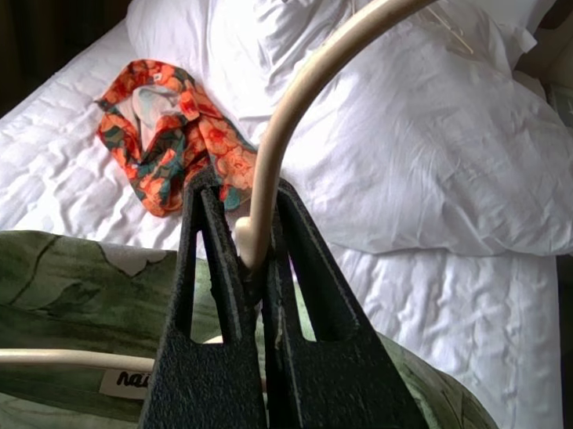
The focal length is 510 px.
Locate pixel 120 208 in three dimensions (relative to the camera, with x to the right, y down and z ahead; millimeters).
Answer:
(-318, -11, 929)

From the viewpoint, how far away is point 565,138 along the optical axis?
1.072 m

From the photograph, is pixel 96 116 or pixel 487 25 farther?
pixel 487 25

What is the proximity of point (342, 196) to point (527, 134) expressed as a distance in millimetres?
363

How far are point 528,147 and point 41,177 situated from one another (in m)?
0.916

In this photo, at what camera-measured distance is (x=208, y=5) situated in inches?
42.62

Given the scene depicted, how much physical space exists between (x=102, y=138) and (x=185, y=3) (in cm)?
36.6

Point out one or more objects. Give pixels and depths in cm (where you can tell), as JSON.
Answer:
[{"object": "white pillow", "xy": [406, 141], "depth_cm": 92.7}, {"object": "cream hanger", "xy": [328, 55]}, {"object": "orange-and-green patterned garment", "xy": [171, 133], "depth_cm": 92.6}]

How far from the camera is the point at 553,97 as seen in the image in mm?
1684

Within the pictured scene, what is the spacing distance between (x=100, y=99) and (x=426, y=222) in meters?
0.721

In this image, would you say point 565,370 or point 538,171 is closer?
point 538,171

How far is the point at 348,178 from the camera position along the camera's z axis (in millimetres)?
940

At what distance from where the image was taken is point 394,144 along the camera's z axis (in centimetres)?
92.5

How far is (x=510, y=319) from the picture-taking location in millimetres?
991

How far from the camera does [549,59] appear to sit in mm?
1691

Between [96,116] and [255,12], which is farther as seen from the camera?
[96,116]

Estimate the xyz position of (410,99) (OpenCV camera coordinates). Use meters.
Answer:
(0.213, -0.203, 0.931)

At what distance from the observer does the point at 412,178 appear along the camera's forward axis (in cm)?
93.4
